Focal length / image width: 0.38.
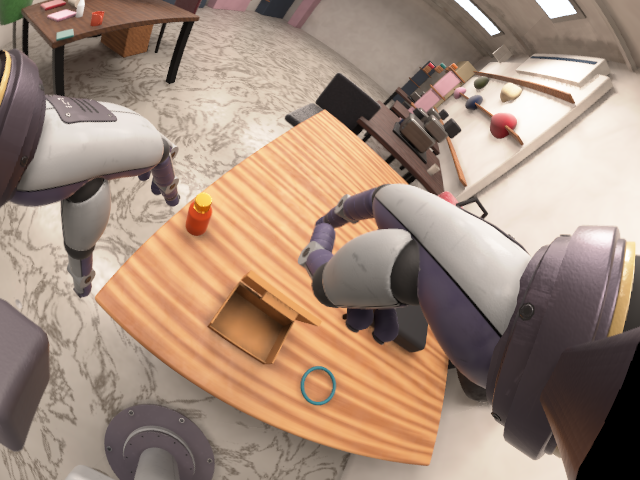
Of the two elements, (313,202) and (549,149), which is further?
(549,149)

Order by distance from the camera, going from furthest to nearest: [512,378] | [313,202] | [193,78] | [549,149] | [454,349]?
[193,78]
[549,149]
[313,202]
[454,349]
[512,378]

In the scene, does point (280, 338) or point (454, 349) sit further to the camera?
point (280, 338)

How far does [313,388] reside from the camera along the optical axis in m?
0.551

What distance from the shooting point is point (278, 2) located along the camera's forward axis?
4853 millimetres

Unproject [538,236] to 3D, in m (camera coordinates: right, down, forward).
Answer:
(1.341, -0.021, 1.070)

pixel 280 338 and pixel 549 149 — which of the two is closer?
pixel 280 338

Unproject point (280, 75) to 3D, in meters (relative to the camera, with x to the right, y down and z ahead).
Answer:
(-0.589, -2.452, 3.027)

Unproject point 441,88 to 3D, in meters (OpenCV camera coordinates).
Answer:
(1.846, -2.302, 2.882)

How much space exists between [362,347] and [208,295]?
18.84 inches

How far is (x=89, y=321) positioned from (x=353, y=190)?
1445mm

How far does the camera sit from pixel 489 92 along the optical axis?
8.839ft

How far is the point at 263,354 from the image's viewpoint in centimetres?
52.3

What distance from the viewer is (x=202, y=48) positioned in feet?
7.701

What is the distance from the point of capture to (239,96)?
2.215 meters

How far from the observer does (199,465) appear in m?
0.683

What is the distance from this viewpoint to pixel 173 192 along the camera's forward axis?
0.630 ft

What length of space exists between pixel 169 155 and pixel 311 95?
3.694 m

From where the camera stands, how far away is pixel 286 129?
7.751ft

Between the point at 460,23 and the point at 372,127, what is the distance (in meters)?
5.950

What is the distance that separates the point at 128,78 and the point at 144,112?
2.157 ft

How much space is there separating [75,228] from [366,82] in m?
7.456

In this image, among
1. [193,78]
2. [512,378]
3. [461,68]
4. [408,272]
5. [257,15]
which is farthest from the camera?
[257,15]
